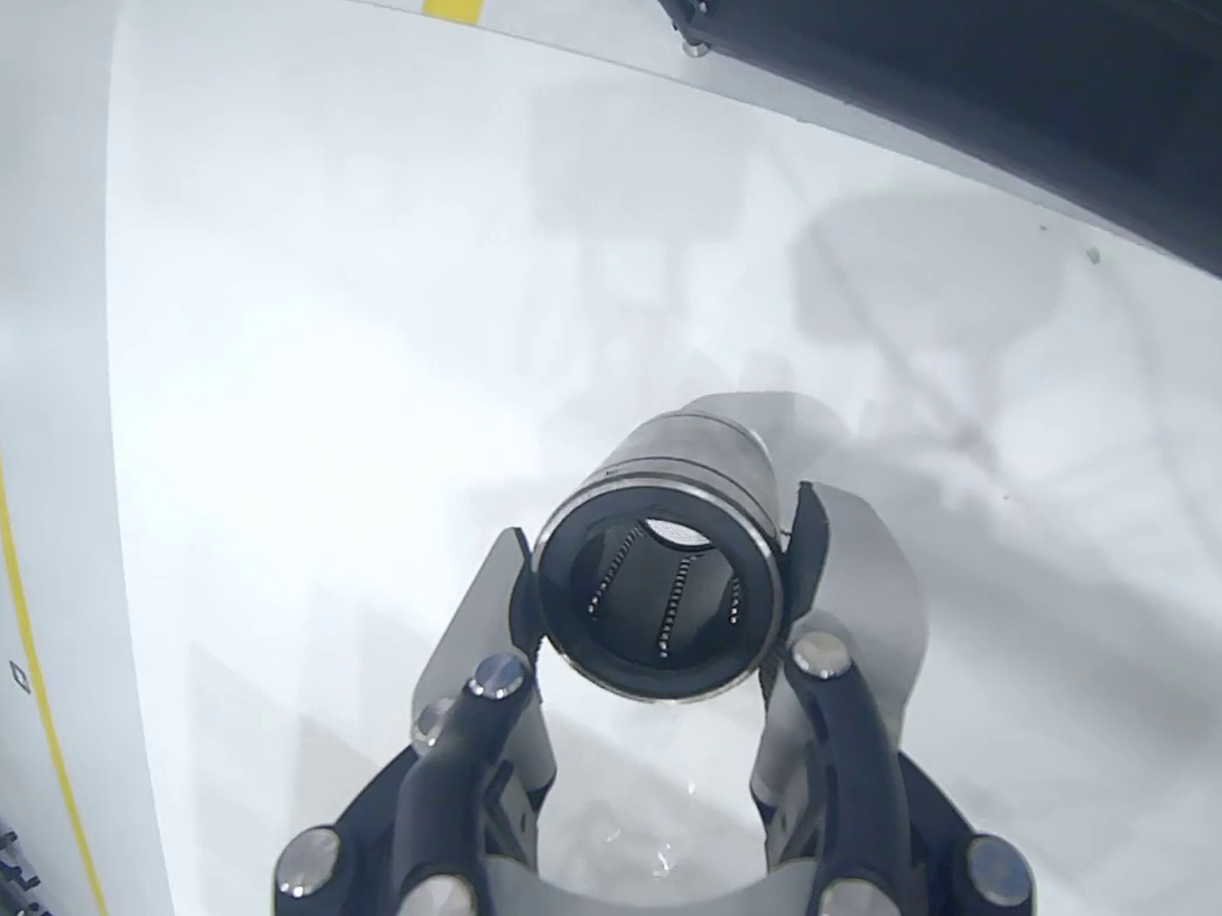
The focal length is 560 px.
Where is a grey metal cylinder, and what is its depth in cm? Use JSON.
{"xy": [656, 568], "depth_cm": 13.1}
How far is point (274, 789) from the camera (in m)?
0.348
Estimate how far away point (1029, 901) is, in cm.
6.2
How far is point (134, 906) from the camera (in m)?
2.268
